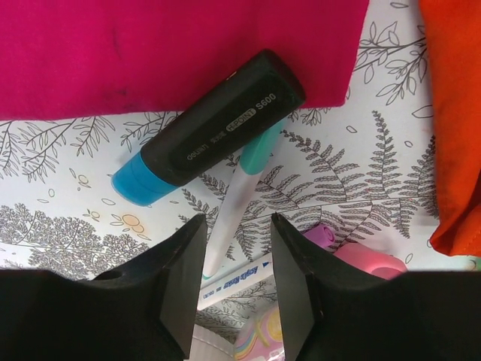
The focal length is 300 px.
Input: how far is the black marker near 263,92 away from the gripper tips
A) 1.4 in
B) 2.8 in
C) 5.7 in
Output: B
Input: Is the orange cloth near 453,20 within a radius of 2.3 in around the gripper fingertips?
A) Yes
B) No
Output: B
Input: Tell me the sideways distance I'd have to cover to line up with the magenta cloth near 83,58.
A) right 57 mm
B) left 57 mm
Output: B
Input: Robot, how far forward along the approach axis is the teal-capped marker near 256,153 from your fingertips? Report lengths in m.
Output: 0.013 m
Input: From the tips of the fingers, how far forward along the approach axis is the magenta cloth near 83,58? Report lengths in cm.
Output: 2.3 cm
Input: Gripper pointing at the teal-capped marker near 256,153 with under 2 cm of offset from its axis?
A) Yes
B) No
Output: B
